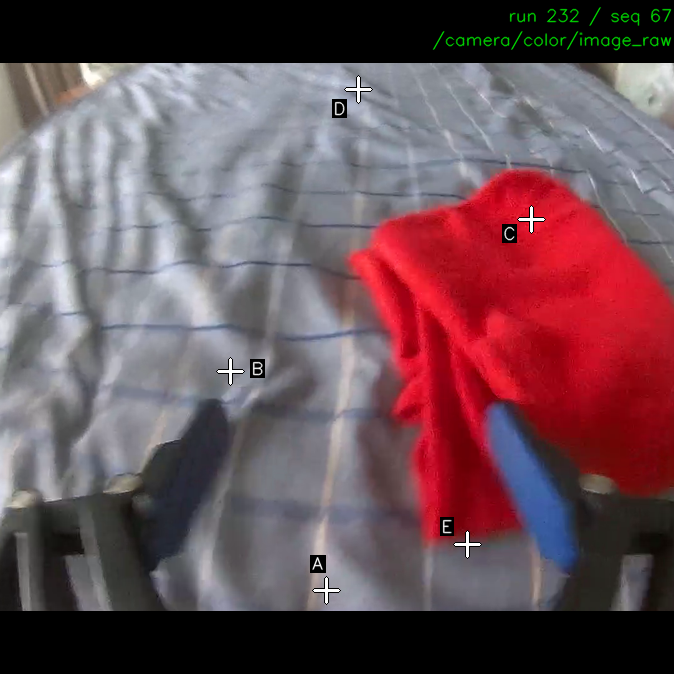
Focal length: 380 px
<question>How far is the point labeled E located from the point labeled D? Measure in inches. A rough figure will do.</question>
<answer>23 inches</answer>
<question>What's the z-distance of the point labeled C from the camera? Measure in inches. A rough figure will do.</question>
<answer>10 inches</answer>
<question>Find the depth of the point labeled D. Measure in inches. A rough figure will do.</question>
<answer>20 inches</answer>
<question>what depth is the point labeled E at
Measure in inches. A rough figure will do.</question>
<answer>6 inches</answer>
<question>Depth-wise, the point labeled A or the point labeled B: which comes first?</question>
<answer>The point labeled A</answer>
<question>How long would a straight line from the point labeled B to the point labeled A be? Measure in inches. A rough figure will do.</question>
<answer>5 inches</answer>
